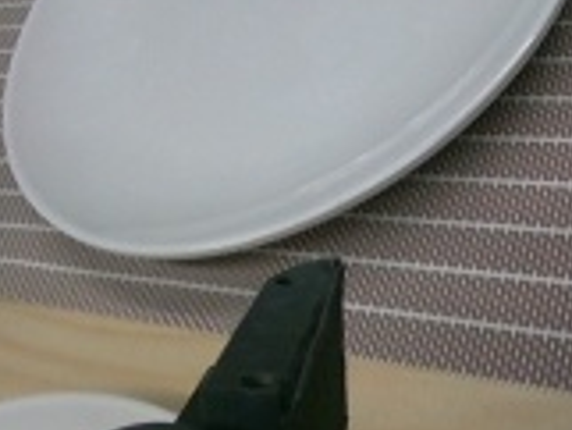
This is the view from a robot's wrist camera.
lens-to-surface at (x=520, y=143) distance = 19.0cm.
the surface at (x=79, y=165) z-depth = 25.5cm.
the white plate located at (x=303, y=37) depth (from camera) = 25.0cm.
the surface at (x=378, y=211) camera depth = 20.2cm.
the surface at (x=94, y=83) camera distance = 28.4cm.
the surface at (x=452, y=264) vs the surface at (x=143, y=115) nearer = The surface at (x=452, y=264).
